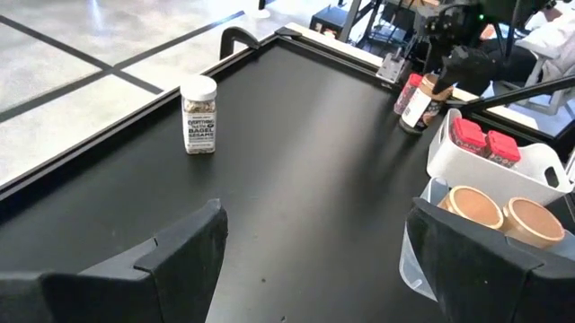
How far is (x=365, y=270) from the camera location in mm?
361

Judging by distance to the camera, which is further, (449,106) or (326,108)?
(449,106)

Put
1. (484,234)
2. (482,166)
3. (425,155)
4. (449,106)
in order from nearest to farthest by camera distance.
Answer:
(484,234)
(482,166)
(425,155)
(449,106)

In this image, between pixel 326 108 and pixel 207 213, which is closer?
pixel 207 213

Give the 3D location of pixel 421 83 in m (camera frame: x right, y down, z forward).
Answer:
(0.253, -0.156, 0.556)

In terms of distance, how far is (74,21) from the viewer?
2440 millimetres

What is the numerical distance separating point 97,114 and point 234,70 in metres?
1.478

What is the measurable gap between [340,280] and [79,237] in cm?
29.7

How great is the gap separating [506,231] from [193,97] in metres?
0.401

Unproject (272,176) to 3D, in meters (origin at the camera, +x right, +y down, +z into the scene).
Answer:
(-0.026, 0.017, 0.441)

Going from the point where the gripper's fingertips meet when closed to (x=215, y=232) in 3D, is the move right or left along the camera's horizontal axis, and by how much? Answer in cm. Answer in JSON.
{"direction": "left", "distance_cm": 3.3}

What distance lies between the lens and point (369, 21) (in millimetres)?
2905

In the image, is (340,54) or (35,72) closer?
(340,54)

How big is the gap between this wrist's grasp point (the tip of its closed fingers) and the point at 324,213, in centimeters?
30.7

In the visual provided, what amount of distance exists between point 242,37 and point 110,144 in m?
0.418

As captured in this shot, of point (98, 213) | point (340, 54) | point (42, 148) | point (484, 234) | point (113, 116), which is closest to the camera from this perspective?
point (484, 234)

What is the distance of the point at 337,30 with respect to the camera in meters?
2.278

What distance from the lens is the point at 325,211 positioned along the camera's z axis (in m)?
0.414

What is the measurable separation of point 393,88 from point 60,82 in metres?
2.080

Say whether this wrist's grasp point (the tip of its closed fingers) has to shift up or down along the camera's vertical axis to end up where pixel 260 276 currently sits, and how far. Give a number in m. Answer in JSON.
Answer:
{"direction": "down", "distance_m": 0.107}

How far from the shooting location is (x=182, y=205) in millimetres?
372

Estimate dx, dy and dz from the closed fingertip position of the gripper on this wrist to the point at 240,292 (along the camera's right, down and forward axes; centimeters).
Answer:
(-6.4, 11.8, 20.1)

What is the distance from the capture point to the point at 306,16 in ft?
12.424

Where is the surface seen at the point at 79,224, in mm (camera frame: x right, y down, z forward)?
(-238, 68, 326)

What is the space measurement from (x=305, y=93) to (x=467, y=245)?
58.6 cm

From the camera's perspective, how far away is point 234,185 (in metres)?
0.413

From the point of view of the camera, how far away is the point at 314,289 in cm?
33.1
